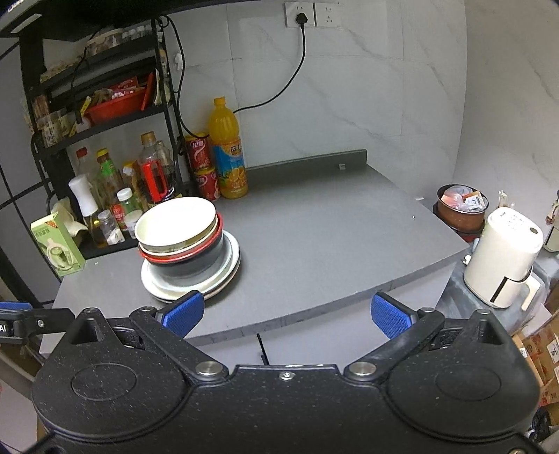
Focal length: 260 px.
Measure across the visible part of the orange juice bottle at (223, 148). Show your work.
Actual size ≈ 7.4 cm
Endpoints: (213, 150), (241, 145)
Size in pixels = √((241 - 213)² + (150 - 145)²) = 28 px
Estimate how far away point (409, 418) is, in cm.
3.7
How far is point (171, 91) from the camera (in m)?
0.56
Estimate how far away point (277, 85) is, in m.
0.66
